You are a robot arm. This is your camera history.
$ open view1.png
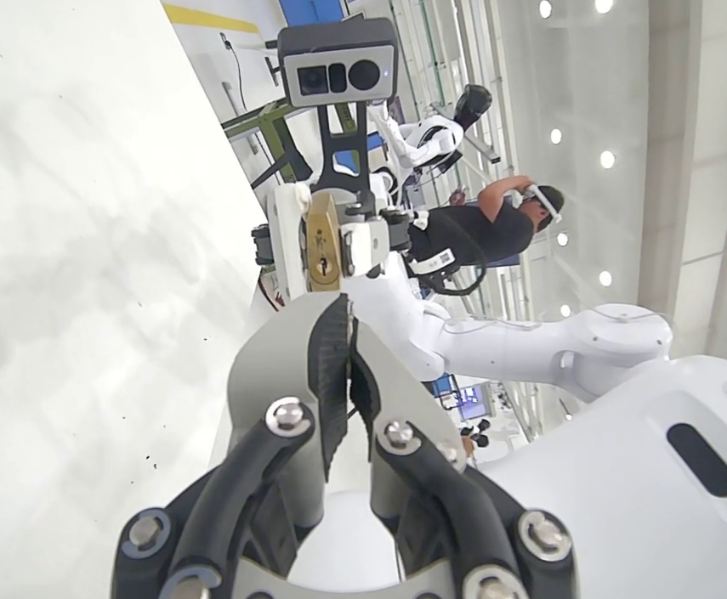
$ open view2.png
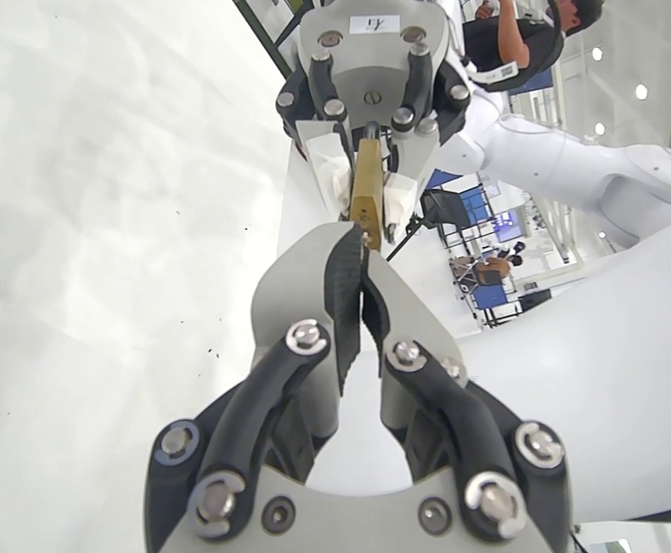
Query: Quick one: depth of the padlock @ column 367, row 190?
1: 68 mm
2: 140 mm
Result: 2
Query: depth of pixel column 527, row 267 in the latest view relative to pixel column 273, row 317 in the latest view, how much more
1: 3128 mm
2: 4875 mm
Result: 2
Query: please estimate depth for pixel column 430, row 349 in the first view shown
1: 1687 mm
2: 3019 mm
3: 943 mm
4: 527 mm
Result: 4
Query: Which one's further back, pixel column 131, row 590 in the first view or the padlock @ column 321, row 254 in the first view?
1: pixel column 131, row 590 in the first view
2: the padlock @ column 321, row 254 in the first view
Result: 2
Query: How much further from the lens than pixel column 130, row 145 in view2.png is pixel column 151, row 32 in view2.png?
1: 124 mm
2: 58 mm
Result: 2
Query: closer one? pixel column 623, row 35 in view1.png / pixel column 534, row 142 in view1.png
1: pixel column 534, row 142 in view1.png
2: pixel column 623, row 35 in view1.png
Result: 2
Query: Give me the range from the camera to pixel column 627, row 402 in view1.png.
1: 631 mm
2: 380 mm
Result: 2
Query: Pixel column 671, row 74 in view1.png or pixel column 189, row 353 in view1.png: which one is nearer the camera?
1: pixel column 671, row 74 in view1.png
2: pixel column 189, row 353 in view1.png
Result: 2
